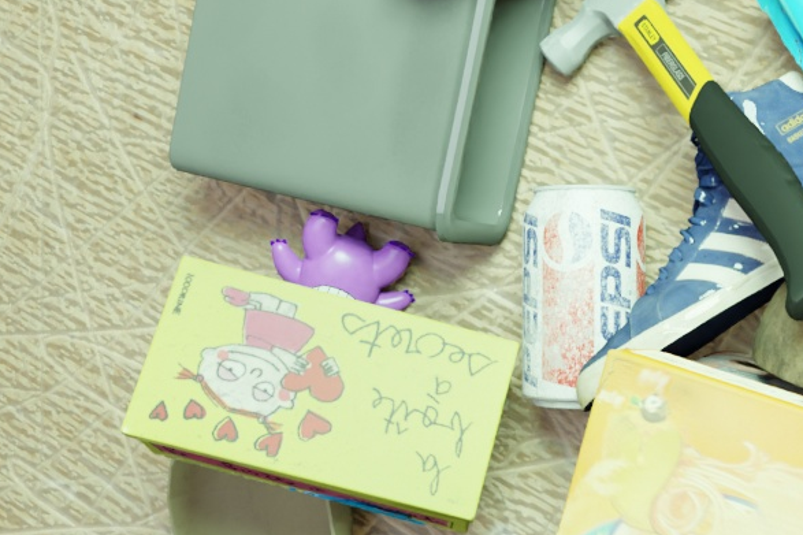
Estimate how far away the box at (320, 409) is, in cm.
79.8
